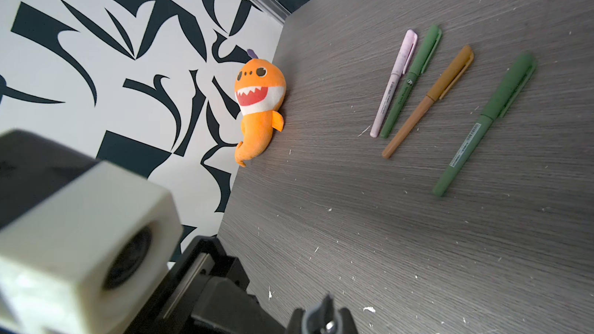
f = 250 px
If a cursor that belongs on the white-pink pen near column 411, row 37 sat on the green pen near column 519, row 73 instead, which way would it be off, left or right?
right

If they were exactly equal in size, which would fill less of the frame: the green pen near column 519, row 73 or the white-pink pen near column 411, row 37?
the white-pink pen

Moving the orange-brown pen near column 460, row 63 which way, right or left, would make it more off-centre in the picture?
right

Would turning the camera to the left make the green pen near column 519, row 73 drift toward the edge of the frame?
yes

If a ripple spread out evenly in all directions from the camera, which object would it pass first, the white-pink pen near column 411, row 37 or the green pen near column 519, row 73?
the green pen

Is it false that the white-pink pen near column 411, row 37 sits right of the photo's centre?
no

